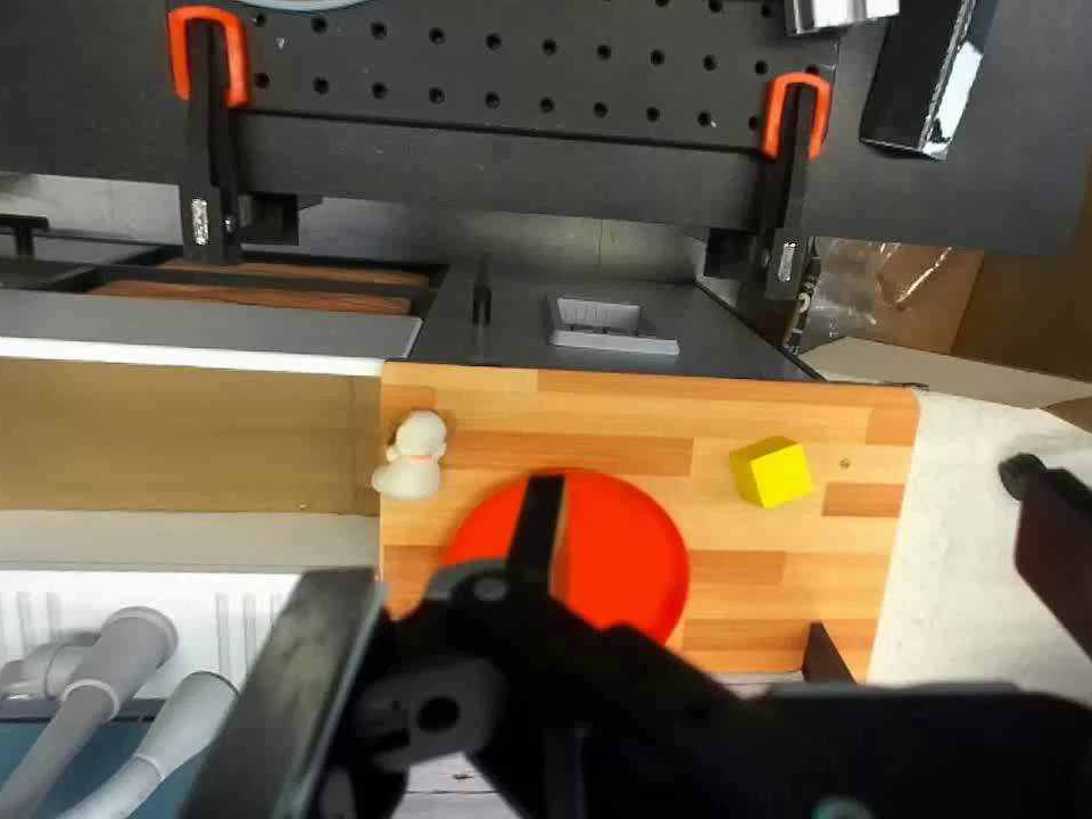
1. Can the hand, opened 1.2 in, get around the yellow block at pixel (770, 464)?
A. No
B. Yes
A
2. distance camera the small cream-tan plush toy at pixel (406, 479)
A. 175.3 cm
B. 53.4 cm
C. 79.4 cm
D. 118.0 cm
B
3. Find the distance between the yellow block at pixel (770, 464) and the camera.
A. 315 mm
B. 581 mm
B
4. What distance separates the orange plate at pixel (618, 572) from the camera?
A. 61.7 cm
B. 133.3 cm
A
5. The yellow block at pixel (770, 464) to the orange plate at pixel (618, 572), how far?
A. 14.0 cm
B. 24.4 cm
A
